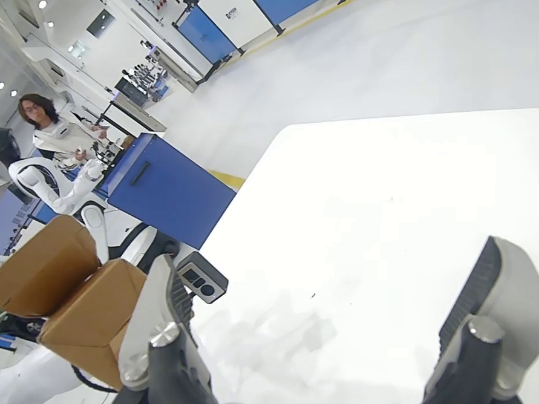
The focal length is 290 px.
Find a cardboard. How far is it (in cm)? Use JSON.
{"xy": [86, 332], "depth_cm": 21.5}
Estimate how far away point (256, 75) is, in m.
4.21
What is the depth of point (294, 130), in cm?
83.6
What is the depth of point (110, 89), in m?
5.80
